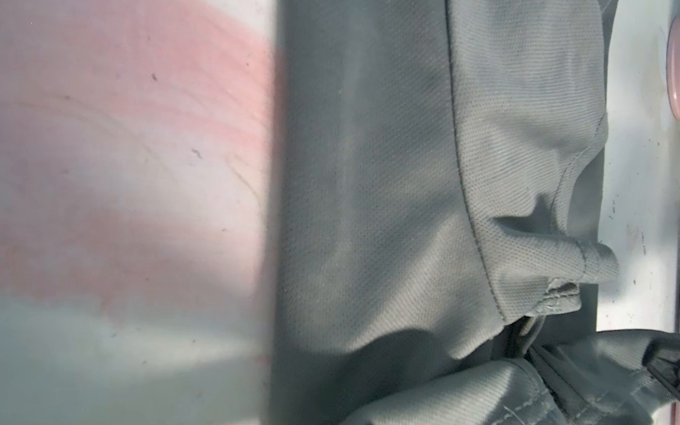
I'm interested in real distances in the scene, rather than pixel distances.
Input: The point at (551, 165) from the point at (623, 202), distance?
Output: Around 15.6 cm, point to point.
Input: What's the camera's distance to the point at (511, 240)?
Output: Roughly 13.3 cm.
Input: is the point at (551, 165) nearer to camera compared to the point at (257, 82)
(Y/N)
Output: N
